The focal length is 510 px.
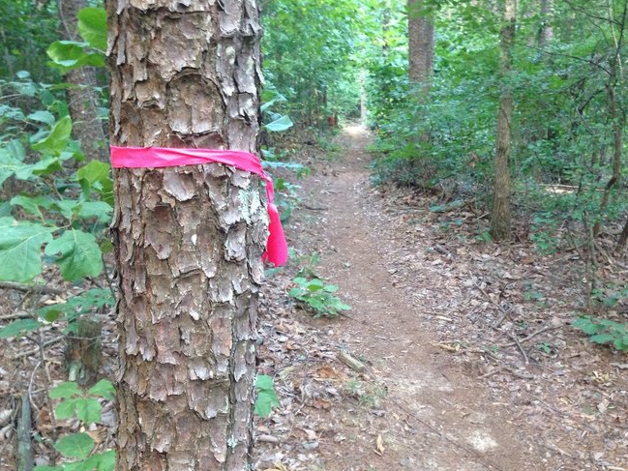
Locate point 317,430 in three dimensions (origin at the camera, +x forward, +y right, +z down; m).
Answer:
(3.76, 0.03, 1.46)

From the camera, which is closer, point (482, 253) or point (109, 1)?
point (109, 1)

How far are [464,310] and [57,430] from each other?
446 cm

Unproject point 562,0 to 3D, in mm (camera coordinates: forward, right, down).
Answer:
(6511, 3161, -2982)

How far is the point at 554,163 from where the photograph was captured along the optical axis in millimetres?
7370

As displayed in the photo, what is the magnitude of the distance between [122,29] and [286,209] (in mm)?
5592

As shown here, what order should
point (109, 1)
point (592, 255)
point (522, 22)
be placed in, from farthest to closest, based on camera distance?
1. point (522, 22)
2. point (592, 255)
3. point (109, 1)

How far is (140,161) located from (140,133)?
8 cm

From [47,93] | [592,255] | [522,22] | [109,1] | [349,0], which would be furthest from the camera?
[349,0]

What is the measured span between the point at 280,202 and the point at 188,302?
579 centimetres

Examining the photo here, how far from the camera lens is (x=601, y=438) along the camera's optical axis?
4.02 metres

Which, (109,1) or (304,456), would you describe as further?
(304,456)

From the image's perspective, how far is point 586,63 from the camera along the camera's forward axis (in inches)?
250

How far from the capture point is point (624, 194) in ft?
24.4

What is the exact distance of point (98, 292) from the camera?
9.46ft

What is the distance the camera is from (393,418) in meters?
4.10

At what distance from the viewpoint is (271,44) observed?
1200 centimetres

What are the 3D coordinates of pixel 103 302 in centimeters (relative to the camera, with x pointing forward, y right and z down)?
(283, -116, 37)

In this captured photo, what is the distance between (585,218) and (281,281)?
3783mm

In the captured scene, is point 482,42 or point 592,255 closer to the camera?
point 592,255

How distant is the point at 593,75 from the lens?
6341 millimetres

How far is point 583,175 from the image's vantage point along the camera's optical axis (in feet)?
21.2

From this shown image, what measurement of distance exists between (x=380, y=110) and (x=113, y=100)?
541 inches
